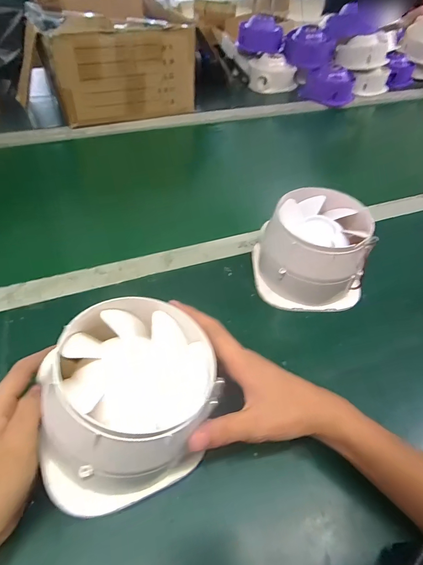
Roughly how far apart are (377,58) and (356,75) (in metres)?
0.058

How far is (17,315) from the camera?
386 mm

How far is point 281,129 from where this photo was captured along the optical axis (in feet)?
3.363

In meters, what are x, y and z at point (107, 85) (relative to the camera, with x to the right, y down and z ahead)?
(-0.210, -0.396, 0.662)

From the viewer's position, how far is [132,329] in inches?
10.79

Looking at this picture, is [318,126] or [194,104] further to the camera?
[318,126]

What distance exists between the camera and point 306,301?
0.418 meters

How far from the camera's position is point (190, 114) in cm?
78.3

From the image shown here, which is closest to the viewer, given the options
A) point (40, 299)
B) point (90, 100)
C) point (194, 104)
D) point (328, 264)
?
point (328, 264)

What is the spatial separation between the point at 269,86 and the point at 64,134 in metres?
0.528

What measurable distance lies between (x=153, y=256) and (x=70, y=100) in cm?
42.9

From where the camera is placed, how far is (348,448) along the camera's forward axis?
0.876 ft

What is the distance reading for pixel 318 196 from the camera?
422 mm

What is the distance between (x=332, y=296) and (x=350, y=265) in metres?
0.053

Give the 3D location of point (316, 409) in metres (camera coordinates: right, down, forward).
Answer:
(0.087, 0.106, 0.274)

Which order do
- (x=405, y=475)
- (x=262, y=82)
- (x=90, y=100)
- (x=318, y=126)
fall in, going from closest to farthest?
1. (x=405, y=475)
2. (x=90, y=100)
3. (x=262, y=82)
4. (x=318, y=126)

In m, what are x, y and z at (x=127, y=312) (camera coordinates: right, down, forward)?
(-0.071, 0.025, 0.278)

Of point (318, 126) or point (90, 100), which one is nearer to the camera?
point (90, 100)

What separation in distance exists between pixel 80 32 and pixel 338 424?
735mm

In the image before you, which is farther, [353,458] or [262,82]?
[262,82]

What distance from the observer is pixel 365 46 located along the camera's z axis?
0.823m

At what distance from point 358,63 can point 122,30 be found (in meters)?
0.606

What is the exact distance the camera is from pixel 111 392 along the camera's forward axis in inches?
9.06
